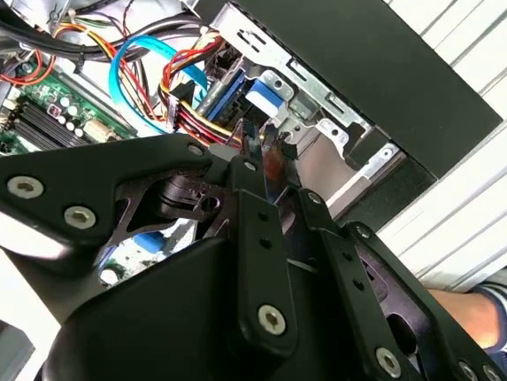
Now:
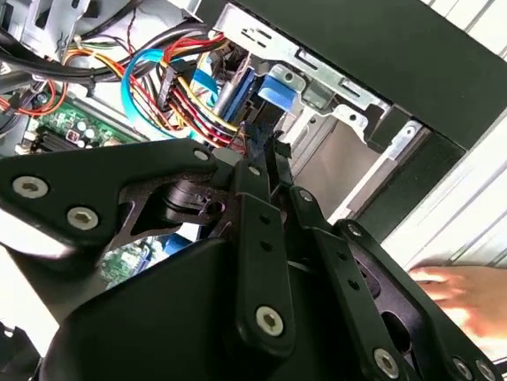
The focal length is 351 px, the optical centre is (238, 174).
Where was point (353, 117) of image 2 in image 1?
[335, 132]
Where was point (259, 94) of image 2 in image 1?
[247, 97]
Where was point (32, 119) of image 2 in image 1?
[13, 87]
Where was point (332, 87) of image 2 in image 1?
[318, 100]
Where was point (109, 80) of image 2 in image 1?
[99, 59]
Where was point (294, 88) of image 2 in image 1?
[281, 95]
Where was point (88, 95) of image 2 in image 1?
[76, 71]
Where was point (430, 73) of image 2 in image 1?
[413, 100]
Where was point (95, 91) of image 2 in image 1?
[83, 69]
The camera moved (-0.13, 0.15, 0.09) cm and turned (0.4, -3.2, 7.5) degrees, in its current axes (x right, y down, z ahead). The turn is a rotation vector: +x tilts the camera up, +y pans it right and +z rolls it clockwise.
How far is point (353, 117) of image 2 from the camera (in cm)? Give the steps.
Same point in image 1: (335, 132)
Lens distortion: small
With the camera's turn undone = (335, 132) rotated by (-0.4, 3.2, -7.5) degrees = (350, 120)
Disparity in x = 350 − 353 = -3 px, too small to triangulate
Estimated depth ≈ 16.8 cm
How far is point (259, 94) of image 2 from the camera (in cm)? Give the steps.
Same point in image 1: (247, 97)
Lens distortion: small
With the camera's turn undone = (247, 97) rotated by (-0.4, 3.2, -7.5) degrees = (257, 98)
Disparity in y = 98 − 94 = 4 px, too small to triangulate
Estimated depth ≈ 16.4 cm
